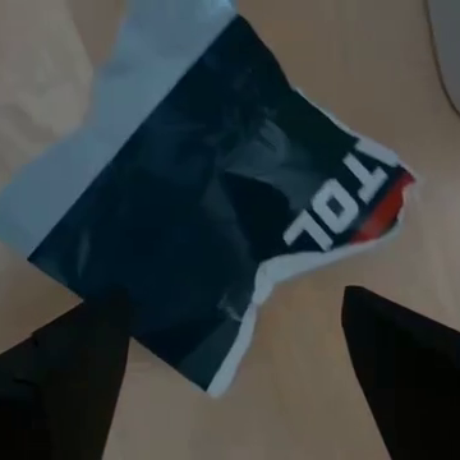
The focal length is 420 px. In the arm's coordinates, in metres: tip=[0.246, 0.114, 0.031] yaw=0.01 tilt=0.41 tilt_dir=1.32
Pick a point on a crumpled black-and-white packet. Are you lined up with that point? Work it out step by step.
Crumpled black-and-white packet: pixel (203, 230)
Going straight down, the gripper lands at: (212, 289)
Offset right in the image ≈ -0.004 m
Offset up in the image ≈ 0.020 m
Image right, in the arm's axes = (cos(yaw), sin(yaw)) = (cos(0.01), sin(0.01)) = (1.000, 0.010)
Image up, in the arm's axes = (-sin(yaw), cos(yaw)) = (-0.010, 1.000)
Move = offset right * image right + offset up * image up = -0.004 * (1.000, 0.010) + 0.020 * (-0.010, 1.000) = (-0.004, 0.020) m
New position = tip + move = (0.246, 0.114) + (-0.004, 0.020) = (0.242, 0.134) m
Distance to move = sqrt((-0.004)^2 + 0.020^2) = 0.02040 m
Lined up (within 0.02 m)? 0.02040 >= 0.02, so no
